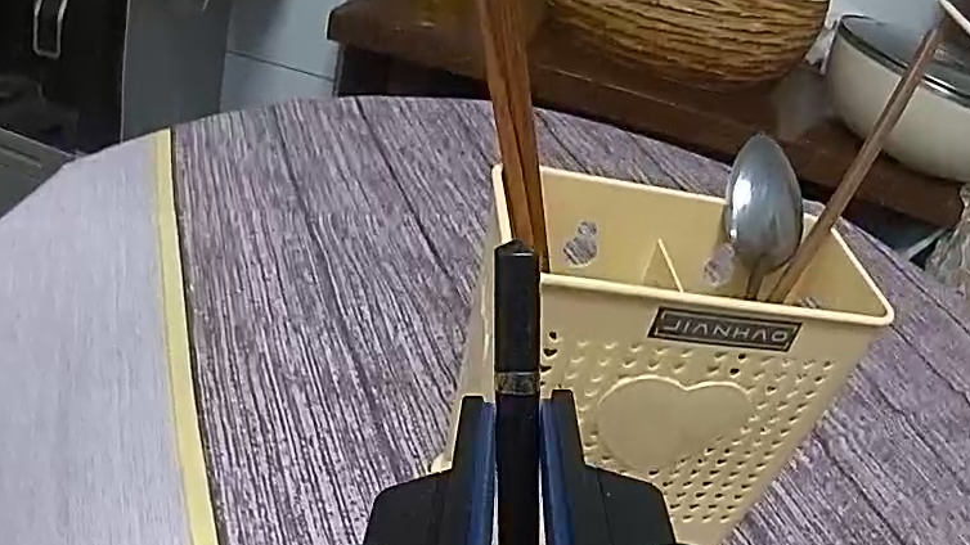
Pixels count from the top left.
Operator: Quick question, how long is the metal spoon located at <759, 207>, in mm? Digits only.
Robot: 59
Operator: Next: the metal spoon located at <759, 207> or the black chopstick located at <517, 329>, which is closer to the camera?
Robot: black chopstick
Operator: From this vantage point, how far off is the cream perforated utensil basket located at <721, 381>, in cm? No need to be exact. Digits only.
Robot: 26
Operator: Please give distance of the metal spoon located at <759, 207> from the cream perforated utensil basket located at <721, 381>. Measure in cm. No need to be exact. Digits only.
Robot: 8
